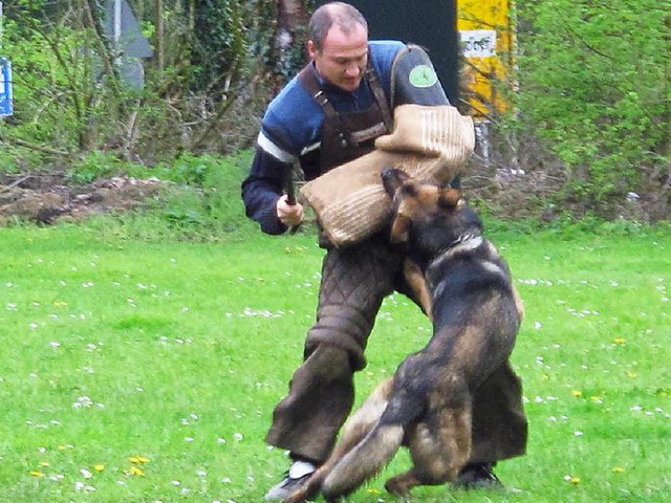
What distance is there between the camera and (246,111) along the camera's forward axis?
40062mm

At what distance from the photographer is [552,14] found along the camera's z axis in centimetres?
3322

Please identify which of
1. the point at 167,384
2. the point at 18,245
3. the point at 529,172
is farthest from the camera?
the point at 529,172

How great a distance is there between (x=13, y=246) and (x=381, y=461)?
1976 centimetres

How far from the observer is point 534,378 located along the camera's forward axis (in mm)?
17312

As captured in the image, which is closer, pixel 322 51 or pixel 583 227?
pixel 322 51

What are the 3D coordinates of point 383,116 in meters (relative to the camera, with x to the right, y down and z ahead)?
(0.20, -0.55, 11.07)

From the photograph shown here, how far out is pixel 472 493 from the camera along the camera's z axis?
11664 mm

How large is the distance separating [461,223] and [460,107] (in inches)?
988

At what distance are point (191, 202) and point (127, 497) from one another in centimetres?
2236

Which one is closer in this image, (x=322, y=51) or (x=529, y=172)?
(x=322, y=51)

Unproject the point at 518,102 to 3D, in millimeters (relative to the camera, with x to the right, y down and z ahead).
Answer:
(2403, -1962, 35562)

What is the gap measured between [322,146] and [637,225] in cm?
2319

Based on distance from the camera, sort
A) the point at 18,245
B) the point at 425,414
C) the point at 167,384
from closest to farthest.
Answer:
the point at 425,414 → the point at 167,384 → the point at 18,245

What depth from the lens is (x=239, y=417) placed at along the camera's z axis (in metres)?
15.1

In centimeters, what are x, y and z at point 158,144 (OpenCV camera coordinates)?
(-255, -155, 3909)

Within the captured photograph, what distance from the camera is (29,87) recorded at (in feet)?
124

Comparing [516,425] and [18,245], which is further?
[18,245]

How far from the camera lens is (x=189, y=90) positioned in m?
39.9

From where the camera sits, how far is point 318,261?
28.7 meters

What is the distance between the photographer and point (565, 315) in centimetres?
2202

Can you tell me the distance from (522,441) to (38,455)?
2471mm

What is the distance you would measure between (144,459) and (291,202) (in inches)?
90.1
